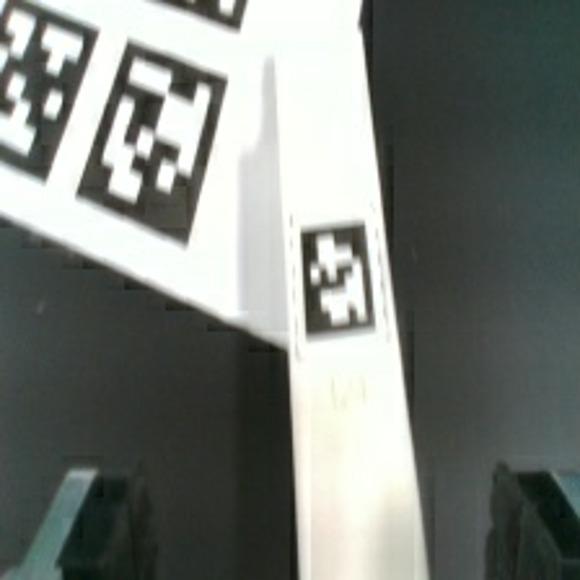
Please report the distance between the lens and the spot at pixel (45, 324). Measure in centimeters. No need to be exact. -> 15 centimeters
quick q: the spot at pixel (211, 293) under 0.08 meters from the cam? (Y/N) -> N
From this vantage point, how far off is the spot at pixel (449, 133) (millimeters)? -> 167 millimeters
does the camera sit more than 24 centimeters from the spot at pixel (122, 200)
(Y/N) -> N
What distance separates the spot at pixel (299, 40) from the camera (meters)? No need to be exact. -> 0.14 meters
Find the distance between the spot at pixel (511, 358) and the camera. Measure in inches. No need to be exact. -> 6 inches
